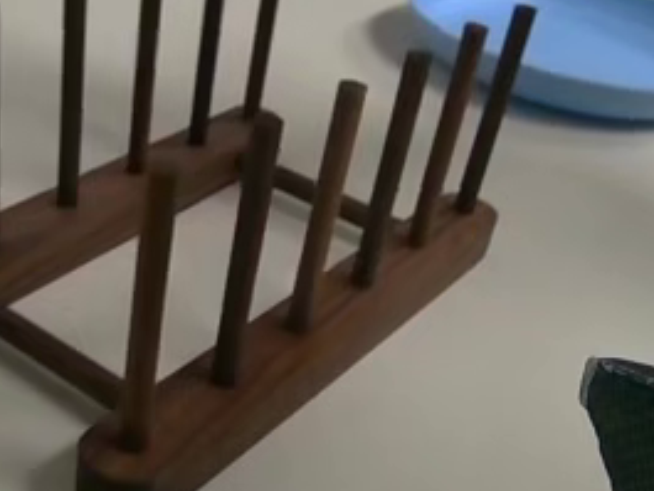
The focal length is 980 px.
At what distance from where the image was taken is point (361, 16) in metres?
0.60

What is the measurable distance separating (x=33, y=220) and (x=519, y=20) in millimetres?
176

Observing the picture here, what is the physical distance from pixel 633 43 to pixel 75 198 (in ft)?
1.32

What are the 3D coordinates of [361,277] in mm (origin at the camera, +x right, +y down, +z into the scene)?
(10, 10, 317)

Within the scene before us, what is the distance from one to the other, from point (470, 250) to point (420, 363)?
0.221 ft

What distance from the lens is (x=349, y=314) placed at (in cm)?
30.6

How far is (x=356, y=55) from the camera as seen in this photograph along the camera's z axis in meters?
0.54

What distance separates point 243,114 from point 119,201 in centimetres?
9.8

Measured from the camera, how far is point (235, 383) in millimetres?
265

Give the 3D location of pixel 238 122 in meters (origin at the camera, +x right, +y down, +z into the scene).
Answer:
(-0.038, -0.053, 0.424)

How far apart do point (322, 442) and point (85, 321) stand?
0.282ft

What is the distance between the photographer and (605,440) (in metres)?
0.10

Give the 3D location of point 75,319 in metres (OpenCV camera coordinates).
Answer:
(-0.079, 0.023, 0.301)

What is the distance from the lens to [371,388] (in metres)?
0.29

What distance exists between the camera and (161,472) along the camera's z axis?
0.751 feet

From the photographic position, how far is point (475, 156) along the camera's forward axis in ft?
1.19

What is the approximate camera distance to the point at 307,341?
29.0 centimetres
